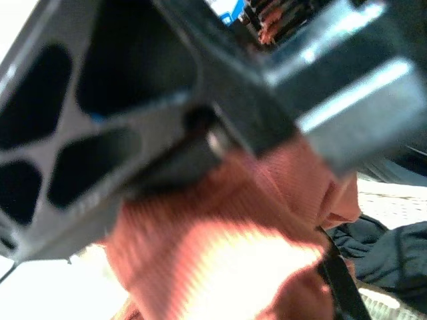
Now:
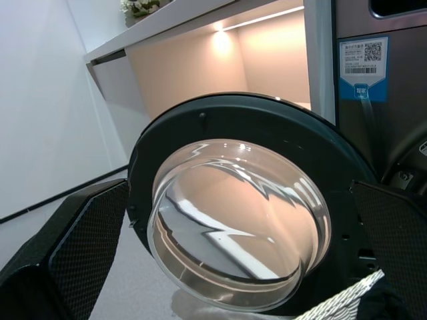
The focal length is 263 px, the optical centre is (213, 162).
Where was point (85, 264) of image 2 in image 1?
on the gripper
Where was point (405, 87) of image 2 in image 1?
out of view
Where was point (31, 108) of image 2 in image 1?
out of view
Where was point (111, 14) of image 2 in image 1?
out of view
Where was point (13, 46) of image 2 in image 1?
out of view
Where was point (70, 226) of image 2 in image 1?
on the gripper
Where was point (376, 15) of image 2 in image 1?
out of view
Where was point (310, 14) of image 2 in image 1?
out of view
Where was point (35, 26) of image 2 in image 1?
out of view
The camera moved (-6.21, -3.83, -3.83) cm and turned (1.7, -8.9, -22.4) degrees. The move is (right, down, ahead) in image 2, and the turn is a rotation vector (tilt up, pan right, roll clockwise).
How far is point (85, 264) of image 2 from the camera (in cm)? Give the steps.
In image 1: it moves with the camera, so can't triangulate
Estimated depth ~ 7.3 cm
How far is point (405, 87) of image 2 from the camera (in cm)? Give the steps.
In image 1: out of view, so can't triangulate
Estimated depth ~ 28.4 cm
